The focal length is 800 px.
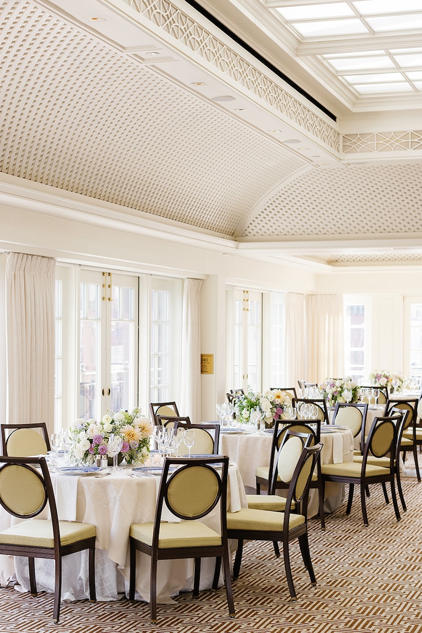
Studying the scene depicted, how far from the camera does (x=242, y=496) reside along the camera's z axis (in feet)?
19.0

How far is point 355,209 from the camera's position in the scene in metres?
10.8

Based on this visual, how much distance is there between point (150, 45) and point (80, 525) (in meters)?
3.16

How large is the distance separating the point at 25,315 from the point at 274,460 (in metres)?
2.64

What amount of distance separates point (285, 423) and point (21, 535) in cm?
324

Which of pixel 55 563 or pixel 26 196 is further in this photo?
pixel 26 196

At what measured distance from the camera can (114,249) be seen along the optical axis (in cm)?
888

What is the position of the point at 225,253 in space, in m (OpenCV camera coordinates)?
(0.22, -0.92, 11.78)

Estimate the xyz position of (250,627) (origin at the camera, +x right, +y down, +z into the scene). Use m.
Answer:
(0.24, 1.88, 4.91)

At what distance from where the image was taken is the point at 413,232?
1075 centimetres

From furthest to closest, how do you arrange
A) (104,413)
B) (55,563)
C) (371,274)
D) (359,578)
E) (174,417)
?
(371,274) > (104,413) > (174,417) > (359,578) > (55,563)

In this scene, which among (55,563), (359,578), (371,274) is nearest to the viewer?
(55,563)

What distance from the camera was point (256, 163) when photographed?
9.97m

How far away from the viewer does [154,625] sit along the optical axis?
4.92 metres

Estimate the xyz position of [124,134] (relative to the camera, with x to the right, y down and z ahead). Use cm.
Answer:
(-83, -175, 771)

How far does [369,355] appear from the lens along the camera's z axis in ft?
55.0

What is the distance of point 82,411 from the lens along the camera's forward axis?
896 cm

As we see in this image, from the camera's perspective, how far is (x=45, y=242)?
758 centimetres

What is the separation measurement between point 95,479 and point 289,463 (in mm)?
1813

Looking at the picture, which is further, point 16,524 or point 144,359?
point 144,359

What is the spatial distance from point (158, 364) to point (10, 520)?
5429mm

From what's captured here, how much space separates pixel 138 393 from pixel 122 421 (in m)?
4.52

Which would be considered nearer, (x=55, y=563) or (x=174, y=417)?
(x=55, y=563)
